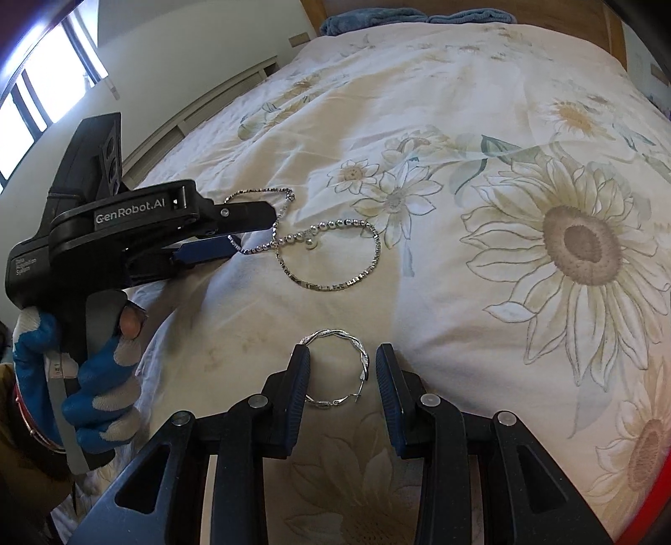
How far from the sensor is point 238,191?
0.195 metres

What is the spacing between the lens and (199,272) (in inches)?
7.02

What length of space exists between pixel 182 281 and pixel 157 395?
93 mm

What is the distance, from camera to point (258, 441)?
2.46 inches

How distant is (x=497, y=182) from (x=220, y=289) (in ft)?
0.601

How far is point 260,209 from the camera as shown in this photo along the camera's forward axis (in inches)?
5.85

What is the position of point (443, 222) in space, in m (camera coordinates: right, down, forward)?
(0.050, -0.031, 0.118)

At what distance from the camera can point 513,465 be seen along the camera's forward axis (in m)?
0.044

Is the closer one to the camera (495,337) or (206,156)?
(495,337)

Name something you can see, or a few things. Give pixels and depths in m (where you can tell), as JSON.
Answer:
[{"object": "twisted silver bangle", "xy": [344, 369]}, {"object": "bedspread", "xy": [461, 125], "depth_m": 0.167}, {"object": "beaded silver bracelet", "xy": [335, 260]}]

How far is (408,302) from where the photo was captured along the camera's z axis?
107 mm

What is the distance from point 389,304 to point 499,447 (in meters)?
0.074

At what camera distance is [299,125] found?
8.49 inches

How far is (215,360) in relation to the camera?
0.428 ft

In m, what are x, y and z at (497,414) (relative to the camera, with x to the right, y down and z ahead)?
(0.050, 0.041, 0.064)

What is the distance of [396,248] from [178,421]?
11.8cm

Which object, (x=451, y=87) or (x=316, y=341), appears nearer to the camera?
(x=316, y=341)

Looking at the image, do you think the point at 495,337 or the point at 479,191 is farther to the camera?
the point at 479,191
